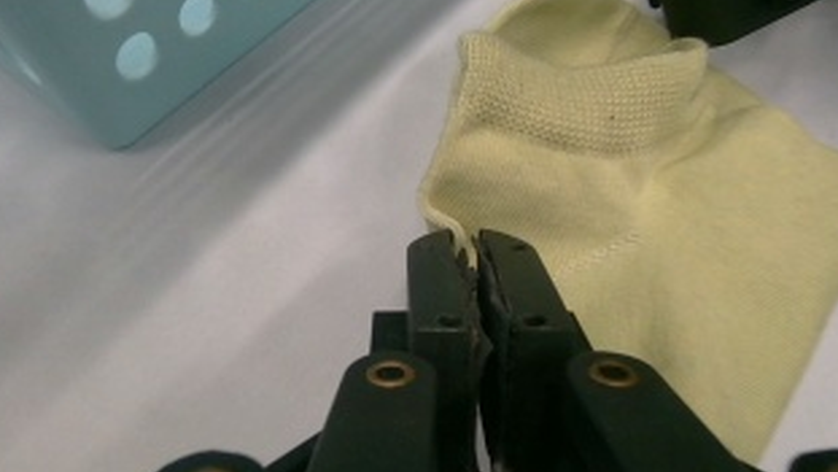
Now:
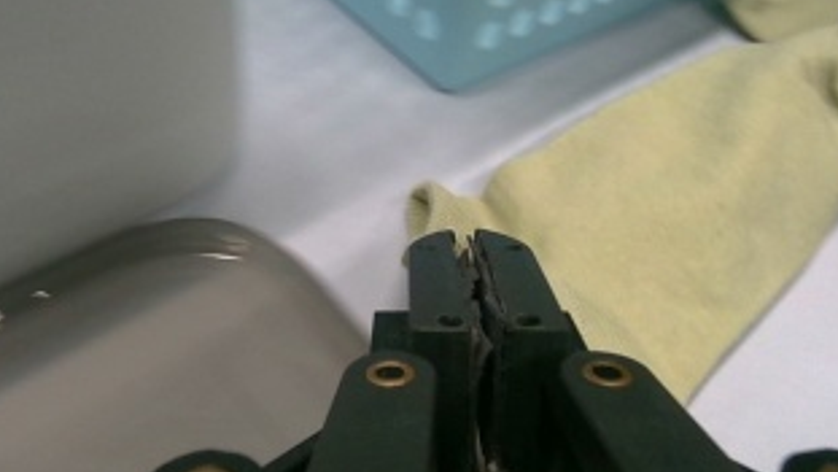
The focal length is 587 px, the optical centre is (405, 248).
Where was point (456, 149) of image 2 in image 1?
[143, 261]
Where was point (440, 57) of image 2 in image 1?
[77, 109]
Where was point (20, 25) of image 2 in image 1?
out of view
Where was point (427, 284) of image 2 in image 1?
on the gripper
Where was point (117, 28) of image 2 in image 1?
out of view
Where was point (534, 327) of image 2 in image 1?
on the gripper
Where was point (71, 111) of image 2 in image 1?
out of view
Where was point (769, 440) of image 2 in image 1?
out of view
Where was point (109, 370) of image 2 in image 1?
out of view
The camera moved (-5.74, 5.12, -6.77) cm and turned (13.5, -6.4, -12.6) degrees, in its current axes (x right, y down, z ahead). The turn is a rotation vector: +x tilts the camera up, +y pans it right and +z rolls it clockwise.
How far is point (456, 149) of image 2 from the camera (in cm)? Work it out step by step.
Match in image 1: (143, 261)
Lens distortion: small
With the camera's turn undone = (143, 261) rotated by (-13.5, 6.4, 12.6) degrees = (202, 348)
Parallax in x = 202 - 456 = -254 px
Pixels from centre = 202 - 405 = -203 px
Depth = (focal length * move right - pixels from centre * move ahead) / parallax = (587 * (-5.74) - (-203) * (-6.77)) / (-254) = (-3369.38 - 1374.31) / (-254) = -4743.69 / (-254) = 18.7 cm
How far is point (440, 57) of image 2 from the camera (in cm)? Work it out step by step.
Match in image 1: (77, 109)
Lens distortion: small
With the camera's turn undone = (77, 109) rotated by (-13.5, 6.4, 12.6) degrees = (188, 197)
Parallax in x = 188 - 440 = -252 px
Pixels from centre = 188 - 405 = -217 px
Depth = (focal length * move right - pixels from centre * move ahead) / parallax = (587 * (-5.74) - (-217) * (-6.77)) / (-252) = (-3369.38 - 1469.09) / (-252) = -4838.47 / (-252) = 19.2 cm
